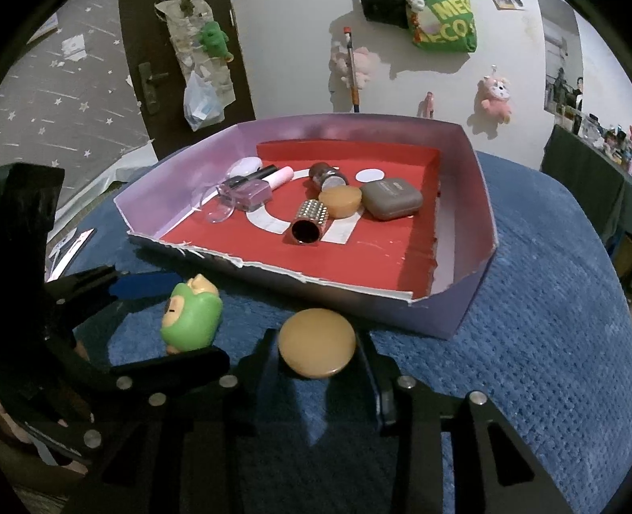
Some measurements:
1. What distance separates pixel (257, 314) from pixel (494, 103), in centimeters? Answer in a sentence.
The distance of pixel (257, 314) from pixel (494, 103) is about 137 cm.
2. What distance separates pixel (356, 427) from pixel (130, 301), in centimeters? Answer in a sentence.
The distance of pixel (356, 427) from pixel (130, 301) is about 21 cm.
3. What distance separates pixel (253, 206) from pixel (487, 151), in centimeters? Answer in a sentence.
The distance of pixel (253, 206) from pixel (487, 151) is about 142 cm.
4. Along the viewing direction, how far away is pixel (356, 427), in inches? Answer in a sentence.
In camera coordinates, pixel (356, 427) has a depth of 4 in.
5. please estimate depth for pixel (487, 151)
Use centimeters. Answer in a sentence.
In this image, the depth of pixel (487, 151) is roughly 104 cm.
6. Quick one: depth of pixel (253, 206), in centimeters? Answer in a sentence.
In this image, the depth of pixel (253, 206) is roughly 24 cm.
